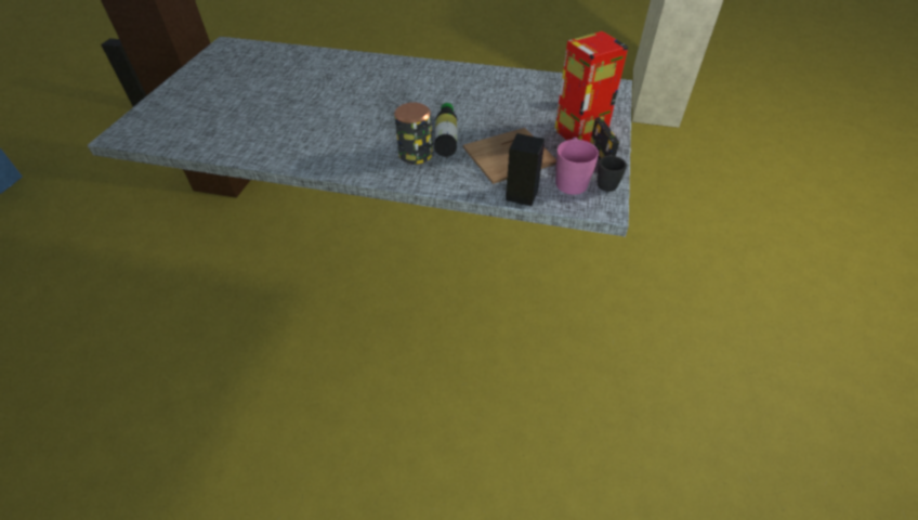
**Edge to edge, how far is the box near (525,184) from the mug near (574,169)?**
Roughly 34 millimetres.

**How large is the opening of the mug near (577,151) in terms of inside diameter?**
Roughly 75 millimetres.

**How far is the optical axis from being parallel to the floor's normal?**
Roughly 43°.

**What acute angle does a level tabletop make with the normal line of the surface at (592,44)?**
Roughly 90°.

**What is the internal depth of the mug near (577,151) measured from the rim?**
Roughly 75 millimetres.

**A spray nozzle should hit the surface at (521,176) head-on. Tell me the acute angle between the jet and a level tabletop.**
Roughly 0°.

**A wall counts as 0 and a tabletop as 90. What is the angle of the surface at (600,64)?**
Roughly 0°.

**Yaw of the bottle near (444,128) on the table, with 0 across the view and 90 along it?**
Roughly 90°.

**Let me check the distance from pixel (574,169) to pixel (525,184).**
Roughly 99 millimetres.

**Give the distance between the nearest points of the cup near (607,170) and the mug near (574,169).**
Roughly 8 millimetres.

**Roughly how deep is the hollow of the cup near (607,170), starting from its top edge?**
Roughly 50 millimetres.

